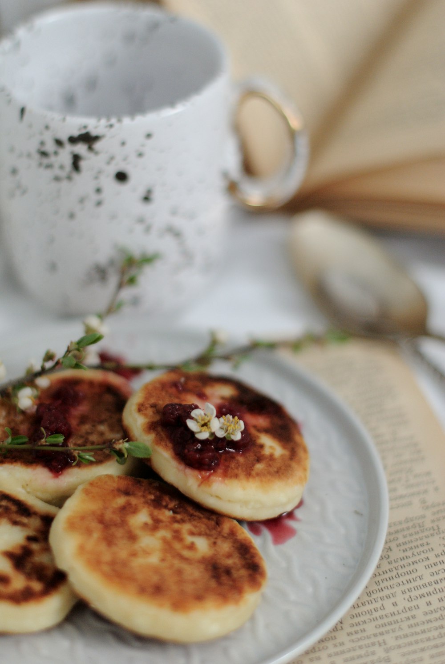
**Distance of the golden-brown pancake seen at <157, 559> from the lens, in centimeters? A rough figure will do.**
Approx. 26 cm.

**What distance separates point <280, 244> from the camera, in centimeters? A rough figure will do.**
Approx. 44 cm.

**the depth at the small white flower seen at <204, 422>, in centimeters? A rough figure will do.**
Approx. 27 cm.

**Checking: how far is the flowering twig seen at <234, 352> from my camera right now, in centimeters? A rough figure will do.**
Approx. 34 cm.

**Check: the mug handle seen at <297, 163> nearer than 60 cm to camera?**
Yes.

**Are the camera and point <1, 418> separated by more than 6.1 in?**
Yes.

